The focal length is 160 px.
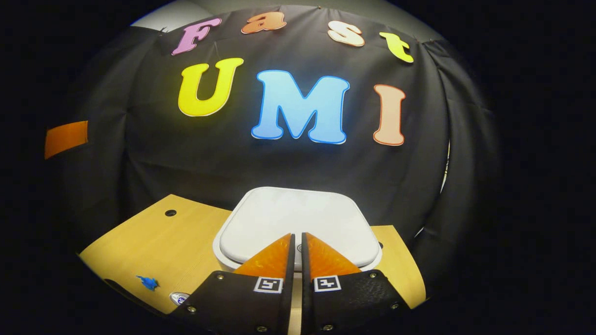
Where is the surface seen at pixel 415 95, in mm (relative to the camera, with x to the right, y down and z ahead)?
(536, -374, 492)

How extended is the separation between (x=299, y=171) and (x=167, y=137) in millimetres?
635

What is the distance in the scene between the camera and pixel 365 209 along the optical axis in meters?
0.632

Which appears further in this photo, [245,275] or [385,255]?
[385,255]

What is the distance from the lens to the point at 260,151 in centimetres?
55.6

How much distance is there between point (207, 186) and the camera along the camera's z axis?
592mm

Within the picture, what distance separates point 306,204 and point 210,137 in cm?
49.4

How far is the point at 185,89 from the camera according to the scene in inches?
18.21

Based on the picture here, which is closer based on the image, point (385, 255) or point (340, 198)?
point (340, 198)

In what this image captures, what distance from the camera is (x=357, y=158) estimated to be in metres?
0.570

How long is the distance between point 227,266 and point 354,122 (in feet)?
1.920

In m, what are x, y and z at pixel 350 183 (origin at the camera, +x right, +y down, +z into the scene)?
(0.206, 0.072, 0.596)

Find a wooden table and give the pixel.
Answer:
(150, 238)

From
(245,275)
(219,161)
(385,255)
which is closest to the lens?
(245,275)

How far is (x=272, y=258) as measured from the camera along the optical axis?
0.102 metres

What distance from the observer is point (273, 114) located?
515 mm

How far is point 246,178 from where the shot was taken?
581mm

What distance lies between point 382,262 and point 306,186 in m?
0.439

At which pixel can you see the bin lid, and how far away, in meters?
(301, 218), 0.220 meters
